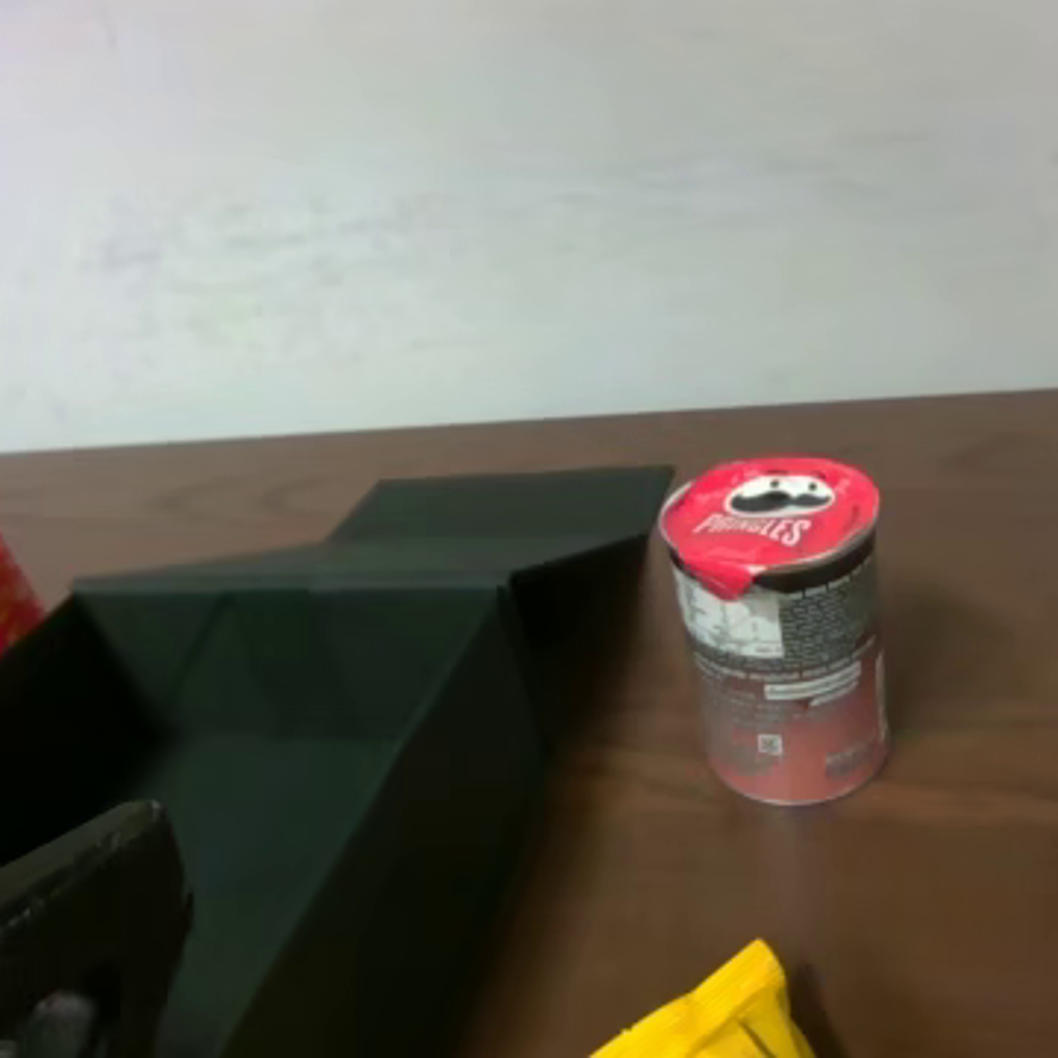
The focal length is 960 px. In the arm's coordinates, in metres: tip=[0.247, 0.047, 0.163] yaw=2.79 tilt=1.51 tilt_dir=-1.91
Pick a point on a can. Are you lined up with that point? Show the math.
Can: pixel (765, 527)
Where the gripper would land, going straight down: below the picture
Error right in the picture ≈ 0.027 m
Error up in the picture ≈ 0.192 m
Picture right, in the arm's axes = (cos(yaw), sin(yaw)) = (cos(2.79), sin(2.79)) = (-0.939, 0.344)
Picture up, in the arm's axes = (-sin(yaw), cos(yaw)) = (-0.344, -0.939)
Move = error right × picture right + error up × picture up = 0.027 × (-0.939, 0.344) + 0.192 × (-0.344, -0.939) = (-0.091, -0.171) m
New position = tip + move = (0.247, 0.047) + (-0.091, -0.171) = (0.156, -0.124) m
Distance to move = √((-0.091)² + (-0.171)²) = 0.194 m
Lined up (within 0.02 m)? 0.194 ≥ 0.02, so no
